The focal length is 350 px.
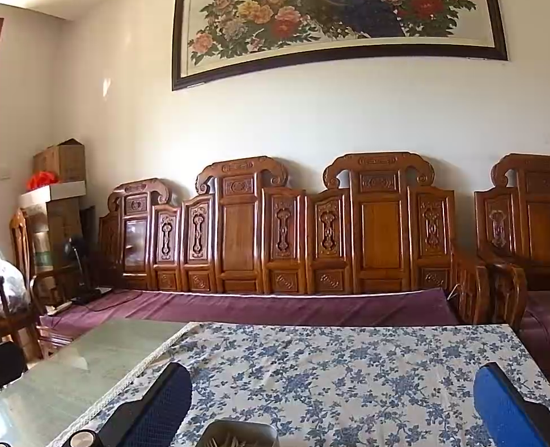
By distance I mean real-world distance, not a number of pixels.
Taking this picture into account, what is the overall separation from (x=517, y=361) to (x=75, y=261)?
7.218 ft

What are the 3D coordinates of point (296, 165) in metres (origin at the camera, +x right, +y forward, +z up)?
(0.102, 1.753, 0.291)

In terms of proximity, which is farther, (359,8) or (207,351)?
(359,8)

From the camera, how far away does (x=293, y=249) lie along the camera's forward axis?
1.68 m

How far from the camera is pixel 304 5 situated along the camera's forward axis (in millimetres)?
1617

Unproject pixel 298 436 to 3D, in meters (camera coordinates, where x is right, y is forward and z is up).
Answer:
(0.030, 0.521, -0.363)

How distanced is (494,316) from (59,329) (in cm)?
195.1

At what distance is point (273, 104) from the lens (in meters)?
1.76

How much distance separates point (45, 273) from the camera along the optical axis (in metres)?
1.68

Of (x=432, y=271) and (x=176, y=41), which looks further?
(x=176, y=41)

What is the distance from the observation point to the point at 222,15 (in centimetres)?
176.8

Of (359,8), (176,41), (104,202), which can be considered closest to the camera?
(359,8)

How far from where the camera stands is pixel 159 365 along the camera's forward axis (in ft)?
2.72

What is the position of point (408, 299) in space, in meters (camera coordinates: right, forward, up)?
(0.559, 1.369, -0.316)

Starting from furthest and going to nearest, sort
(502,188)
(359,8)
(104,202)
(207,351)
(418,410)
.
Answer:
(104,202) → (359,8) → (502,188) → (207,351) → (418,410)

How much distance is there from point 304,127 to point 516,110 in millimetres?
1069

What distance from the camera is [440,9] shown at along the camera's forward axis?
1.39m

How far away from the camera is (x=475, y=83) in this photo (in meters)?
1.41

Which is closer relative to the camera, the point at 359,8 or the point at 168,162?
the point at 359,8

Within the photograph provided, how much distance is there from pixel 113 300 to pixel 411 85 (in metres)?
1.92

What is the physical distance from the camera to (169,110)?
1.96 metres

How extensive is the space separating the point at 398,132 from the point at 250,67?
85.2cm

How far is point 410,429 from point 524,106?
1.60 metres
